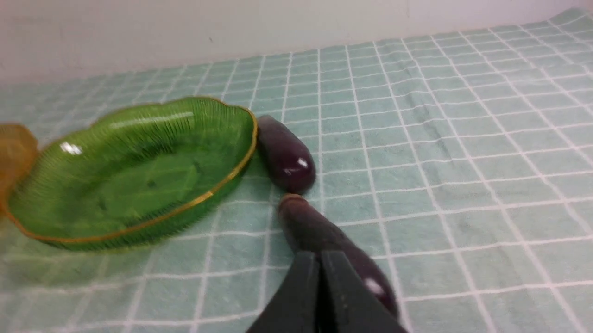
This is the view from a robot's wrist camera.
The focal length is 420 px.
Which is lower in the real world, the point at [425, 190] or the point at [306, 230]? The point at [425, 190] is lower.
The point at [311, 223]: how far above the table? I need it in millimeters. It's 37 mm up.
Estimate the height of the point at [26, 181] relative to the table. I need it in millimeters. Its height is 30 mm.
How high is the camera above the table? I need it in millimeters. It's 235 mm up.
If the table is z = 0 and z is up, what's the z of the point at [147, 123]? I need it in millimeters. Its height is 28 mm.
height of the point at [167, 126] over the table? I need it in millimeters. It's 21 mm up.
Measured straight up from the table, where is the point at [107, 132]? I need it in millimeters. Its height is 31 mm.
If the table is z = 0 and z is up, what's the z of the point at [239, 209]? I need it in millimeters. It's 0 mm up.
